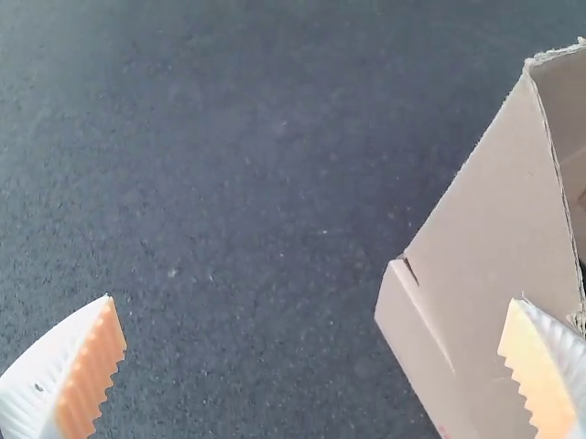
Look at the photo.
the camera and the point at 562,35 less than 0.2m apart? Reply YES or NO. NO
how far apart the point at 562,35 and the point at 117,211 Just about 0.399m.
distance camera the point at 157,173 It's 0.317m away.
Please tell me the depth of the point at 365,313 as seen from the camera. Close to 0.284m.
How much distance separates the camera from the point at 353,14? That's 0.375m.
